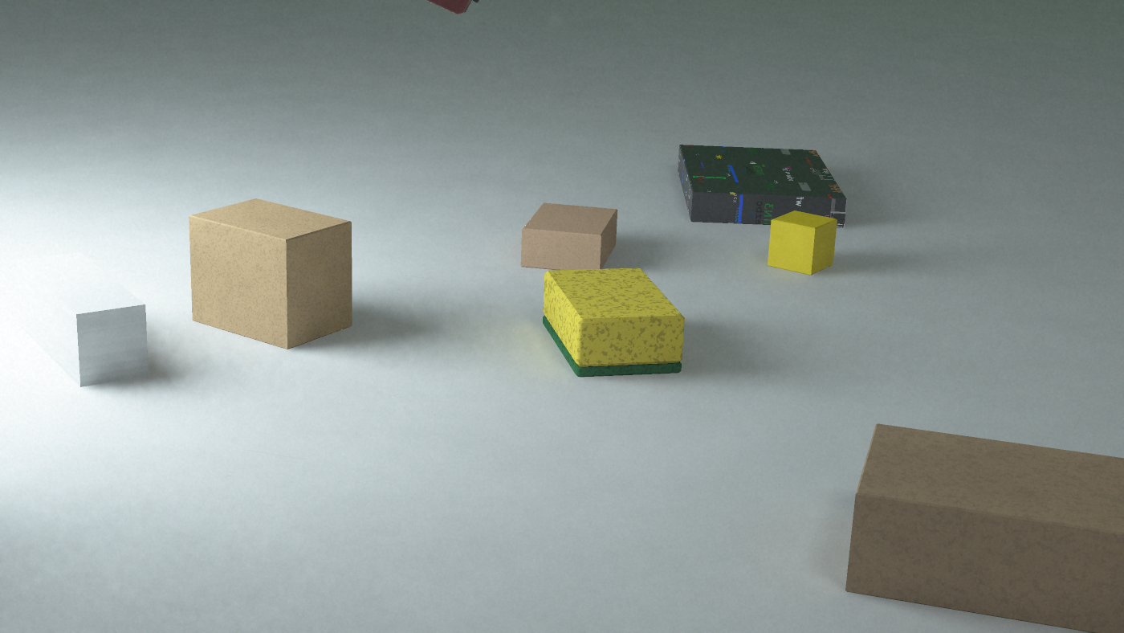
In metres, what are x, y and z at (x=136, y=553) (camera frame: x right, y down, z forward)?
(-0.187, 0.104, 0.719)

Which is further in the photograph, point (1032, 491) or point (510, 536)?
point (510, 536)

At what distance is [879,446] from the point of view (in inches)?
29.34

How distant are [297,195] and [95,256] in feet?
0.715

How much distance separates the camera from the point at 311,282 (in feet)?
3.203

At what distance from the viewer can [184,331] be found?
996 mm

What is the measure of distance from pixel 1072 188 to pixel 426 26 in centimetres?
100.7

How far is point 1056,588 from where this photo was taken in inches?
26.90

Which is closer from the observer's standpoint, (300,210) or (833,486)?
(833,486)

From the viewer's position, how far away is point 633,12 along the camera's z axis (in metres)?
2.380

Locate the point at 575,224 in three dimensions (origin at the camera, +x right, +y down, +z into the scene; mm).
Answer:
(9, -65, 1158)

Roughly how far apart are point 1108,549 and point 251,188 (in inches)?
32.94

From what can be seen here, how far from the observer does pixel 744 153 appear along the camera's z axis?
1.416 m

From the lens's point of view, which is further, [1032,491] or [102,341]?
[102,341]

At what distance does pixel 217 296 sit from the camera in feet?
3.266

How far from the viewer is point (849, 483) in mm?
821

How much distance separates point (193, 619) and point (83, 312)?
28.1 cm

